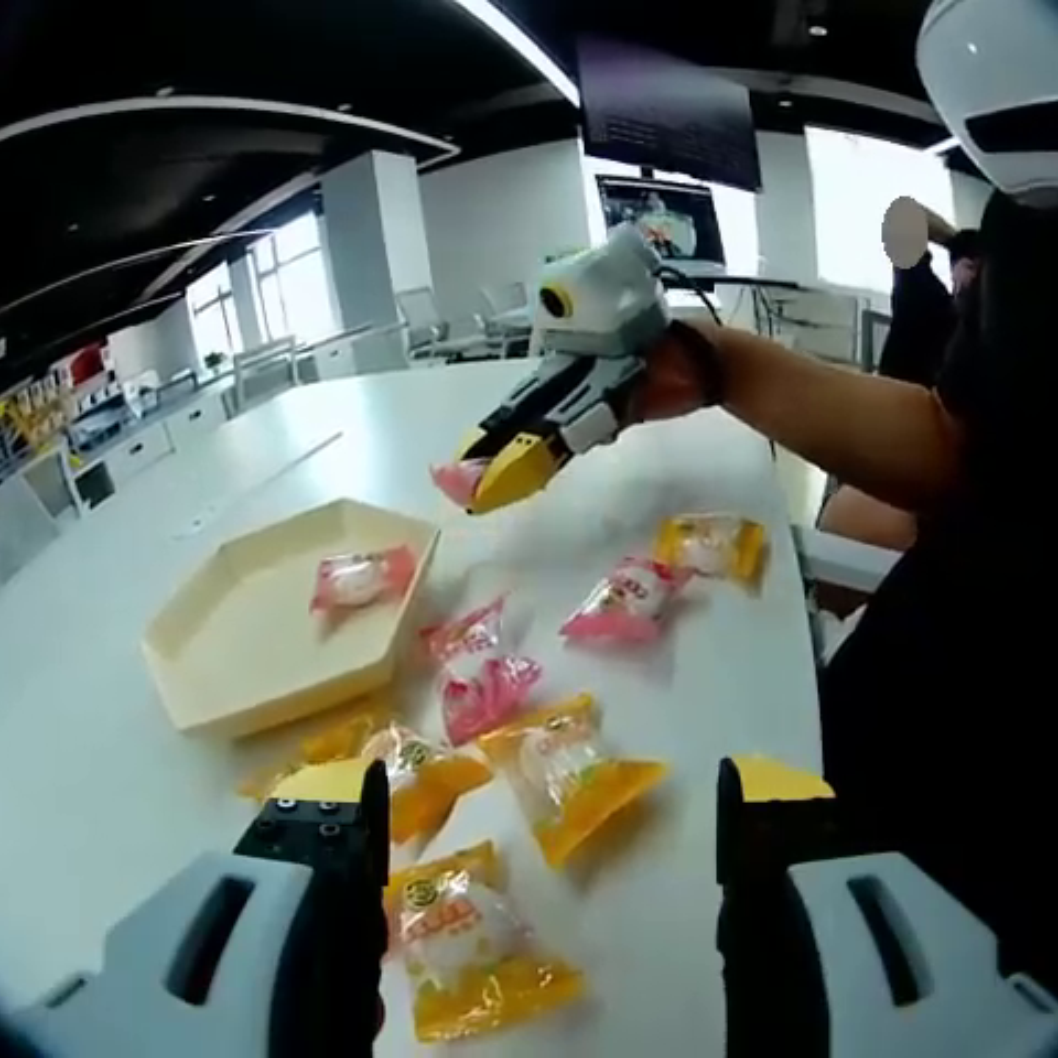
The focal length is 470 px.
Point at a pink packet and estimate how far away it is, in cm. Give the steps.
Position in the image: (622, 611)
Opposite edges: (601, 580), (658, 630)
Span in the image = √((658 − 601)² + (630 − 580)²) = 76 px
Actual span ≈ 3.8 cm
Depth = focal length × actual span ÷ span in the image = 470 × 3.8 ÷ 76 = 23.5 cm
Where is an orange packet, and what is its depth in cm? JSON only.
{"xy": [717, 545], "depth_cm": 25.4}
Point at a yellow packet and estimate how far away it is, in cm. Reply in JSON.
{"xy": [560, 770], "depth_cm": 14.9}
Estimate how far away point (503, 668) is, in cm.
19.8
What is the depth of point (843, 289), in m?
3.189
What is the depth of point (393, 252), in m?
3.378
